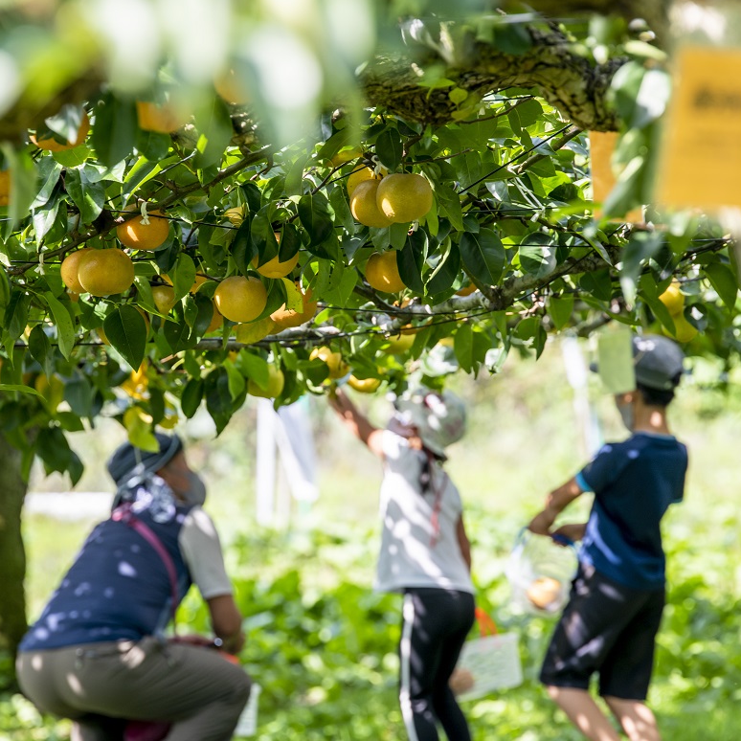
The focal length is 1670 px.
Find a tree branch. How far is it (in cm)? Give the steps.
Location: (495, 77)
Endpoints: (360, 80), (613, 77)
Apparent size = √((613 − 360)² + (80 − 77)²) = 253 px
True size ≈ 50.8 cm
Depth = focal length × true size / apparent size = 1670 × 50.8 / 253 = 335.3 cm
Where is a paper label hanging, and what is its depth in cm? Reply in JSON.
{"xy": [724, 129], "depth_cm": 295.4}
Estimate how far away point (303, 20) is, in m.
2.734
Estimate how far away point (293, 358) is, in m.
4.780
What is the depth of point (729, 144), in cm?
295.5
